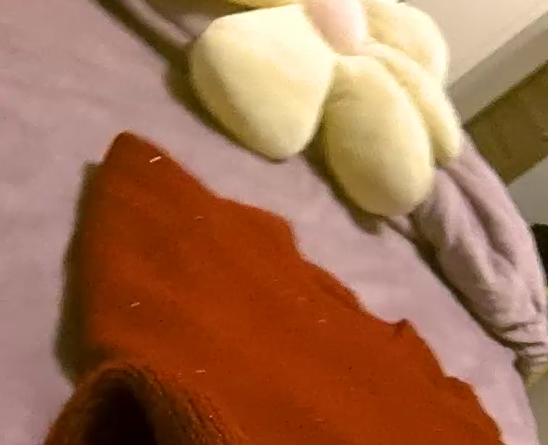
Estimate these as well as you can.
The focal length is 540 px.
Can you tell how far the surface at (463, 61) is from the camera? No need to be exact. Use a full sentence.
Answer: The range from the camera to the surface at (463, 61) is 2.1 m.
What distance separates the surface at (388, 53) from the camera? No need to be exact. Use a full sentence.
Answer: The estimated depth of the surface at (388, 53) from the camera is 0.7 m.
State how much farther from the camera the surface at (537, 184) is than the surface at (256, 76). No need to be exact. Use a full sentence.
Answer: The depth of the surface at (537, 184) exceeds that of the surface at (256, 76) by 2.5 m.
